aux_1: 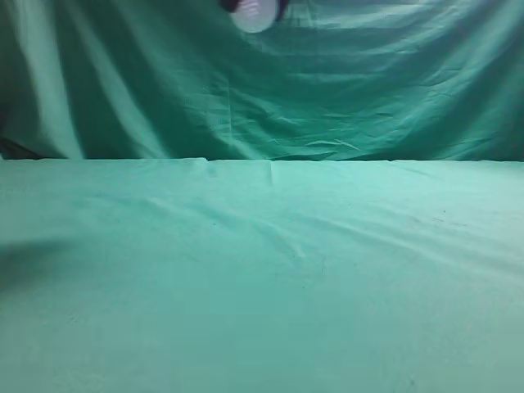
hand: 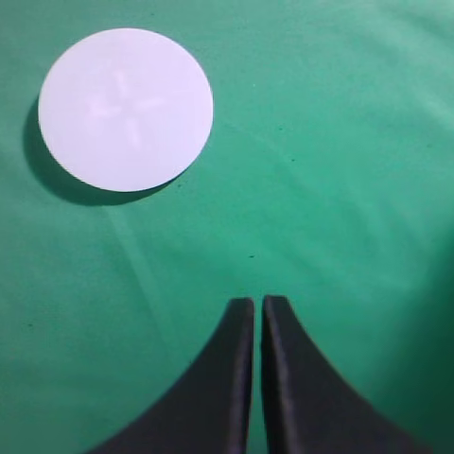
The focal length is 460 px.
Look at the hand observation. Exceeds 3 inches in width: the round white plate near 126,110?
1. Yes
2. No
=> 1. Yes
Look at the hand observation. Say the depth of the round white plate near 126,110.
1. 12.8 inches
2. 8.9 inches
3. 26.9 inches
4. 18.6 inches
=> 1. 12.8 inches
